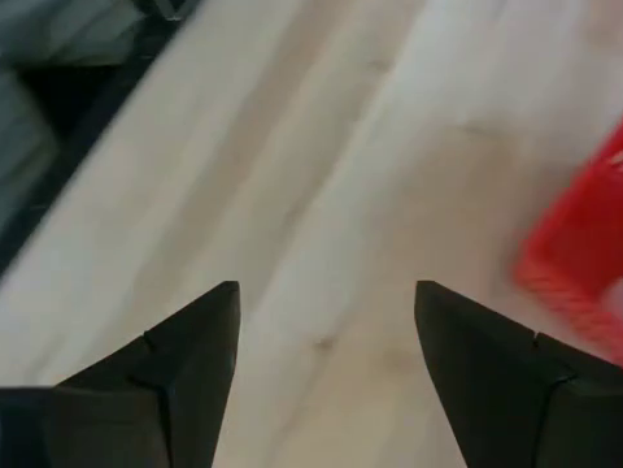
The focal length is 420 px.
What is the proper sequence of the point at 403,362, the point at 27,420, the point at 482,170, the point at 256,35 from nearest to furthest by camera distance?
the point at 27,420 → the point at 403,362 → the point at 482,170 → the point at 256,35

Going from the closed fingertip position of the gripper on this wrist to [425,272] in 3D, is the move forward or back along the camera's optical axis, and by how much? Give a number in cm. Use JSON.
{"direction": "forward", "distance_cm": 12.4}

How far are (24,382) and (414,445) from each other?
0.669 feet

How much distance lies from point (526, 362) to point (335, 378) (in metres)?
0.164

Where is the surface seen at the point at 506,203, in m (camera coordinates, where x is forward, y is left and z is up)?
(0.241, -0.110, 0.017)

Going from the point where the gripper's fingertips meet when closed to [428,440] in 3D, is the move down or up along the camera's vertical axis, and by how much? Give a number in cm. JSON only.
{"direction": "down", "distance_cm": 8.4}

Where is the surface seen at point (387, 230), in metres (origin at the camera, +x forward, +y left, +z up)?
(0.240, -0.042, 0.002)

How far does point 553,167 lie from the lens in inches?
9.66

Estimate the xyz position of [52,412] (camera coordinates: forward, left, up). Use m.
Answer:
(0.033, 0.021, -0.014)

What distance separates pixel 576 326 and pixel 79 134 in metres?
0.298

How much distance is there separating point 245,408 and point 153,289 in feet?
0.260

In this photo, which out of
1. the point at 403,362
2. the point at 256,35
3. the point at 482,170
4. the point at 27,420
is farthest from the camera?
the point at 256,35

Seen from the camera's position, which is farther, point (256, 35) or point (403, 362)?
point (256, 35)

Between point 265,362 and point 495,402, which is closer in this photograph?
point 495,402

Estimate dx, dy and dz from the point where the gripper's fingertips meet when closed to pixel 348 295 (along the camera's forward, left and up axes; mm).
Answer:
(122, -13, -15)

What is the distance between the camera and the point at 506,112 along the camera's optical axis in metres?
0.255

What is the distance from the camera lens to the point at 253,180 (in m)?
0.249

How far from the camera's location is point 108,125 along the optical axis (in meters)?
0.252

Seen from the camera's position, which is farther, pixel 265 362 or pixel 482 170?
pixel 482 170

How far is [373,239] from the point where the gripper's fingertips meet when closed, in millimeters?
133

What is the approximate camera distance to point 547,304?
223 millimetres

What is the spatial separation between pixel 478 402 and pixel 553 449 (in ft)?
0.061

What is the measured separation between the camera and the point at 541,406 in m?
0.064

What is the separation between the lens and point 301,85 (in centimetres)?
26.5

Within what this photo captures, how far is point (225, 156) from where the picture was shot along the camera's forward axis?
25.0cm

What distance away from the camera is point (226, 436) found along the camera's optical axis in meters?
0.213

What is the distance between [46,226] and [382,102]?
0.213 m
